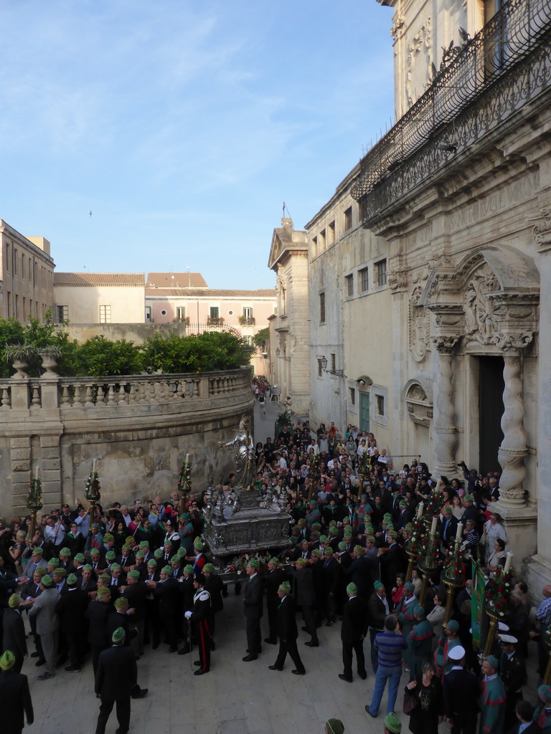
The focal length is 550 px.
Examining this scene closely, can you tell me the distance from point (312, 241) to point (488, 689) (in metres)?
26.7

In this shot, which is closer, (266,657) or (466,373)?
(266,657)

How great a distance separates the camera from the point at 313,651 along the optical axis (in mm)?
7973

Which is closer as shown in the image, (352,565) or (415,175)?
(352,565)

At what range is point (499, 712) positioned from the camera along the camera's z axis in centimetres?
534

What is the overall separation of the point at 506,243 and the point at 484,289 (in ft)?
3.17

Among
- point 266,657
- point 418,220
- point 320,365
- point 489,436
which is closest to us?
point 266,657

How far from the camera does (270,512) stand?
908 centimetres

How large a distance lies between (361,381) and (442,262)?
825 centimetres

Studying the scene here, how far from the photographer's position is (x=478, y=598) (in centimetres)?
643

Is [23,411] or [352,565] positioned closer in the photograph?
[352,565]

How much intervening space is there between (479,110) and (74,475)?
11549 mm

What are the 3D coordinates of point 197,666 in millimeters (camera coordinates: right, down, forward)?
(-1078, 4159, 7676)

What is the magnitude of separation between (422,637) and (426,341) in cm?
933

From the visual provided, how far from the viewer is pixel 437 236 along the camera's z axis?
13219mm

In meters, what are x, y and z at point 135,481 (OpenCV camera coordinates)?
(-3.43, 2.80, 13.56)

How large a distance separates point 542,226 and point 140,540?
8.73m

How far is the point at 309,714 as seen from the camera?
21.5 ft

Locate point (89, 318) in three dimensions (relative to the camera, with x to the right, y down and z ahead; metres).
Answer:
(-14.63, -3.80, 43.53)

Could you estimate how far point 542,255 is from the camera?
30.0 ft

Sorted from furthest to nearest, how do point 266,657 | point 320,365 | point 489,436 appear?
1. point 320,365
2. point 489,436
3. point 266,657

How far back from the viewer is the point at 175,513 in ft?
35.9

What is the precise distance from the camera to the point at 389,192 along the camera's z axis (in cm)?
1509
